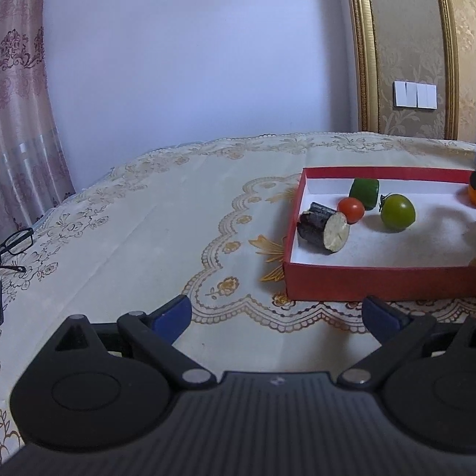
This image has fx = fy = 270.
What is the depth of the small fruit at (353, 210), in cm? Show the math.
Real size ≈ 2.6 cm
Edges: (343, 198), (360, 219)
Size in pixels = √((360 - 343)² + (219 - 198)²) = 27 px
Distance = focal length · real size / size in pixels = 270 · 2.6 / 27 = 26.0 cm
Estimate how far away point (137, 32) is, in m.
0.70
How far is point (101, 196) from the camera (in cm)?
44.5
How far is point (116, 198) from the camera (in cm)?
41.8
